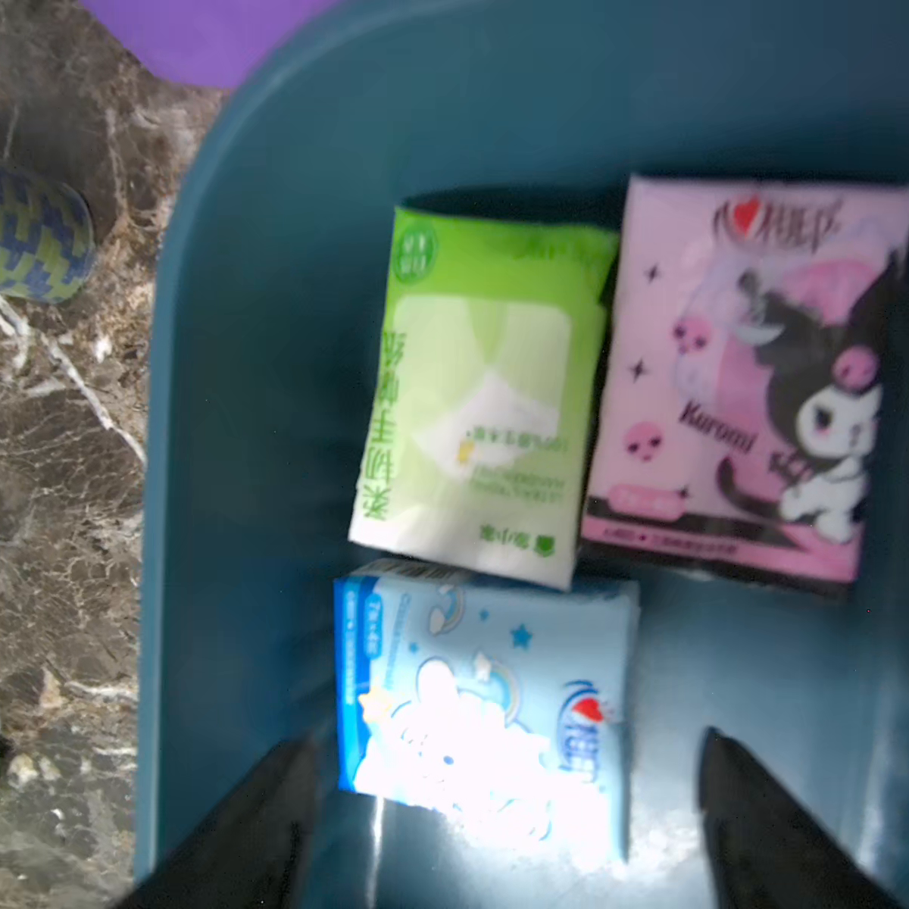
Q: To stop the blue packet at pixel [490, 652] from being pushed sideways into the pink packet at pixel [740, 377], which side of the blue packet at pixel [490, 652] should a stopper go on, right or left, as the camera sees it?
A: Right.
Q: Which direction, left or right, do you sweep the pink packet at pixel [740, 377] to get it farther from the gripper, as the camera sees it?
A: Right.
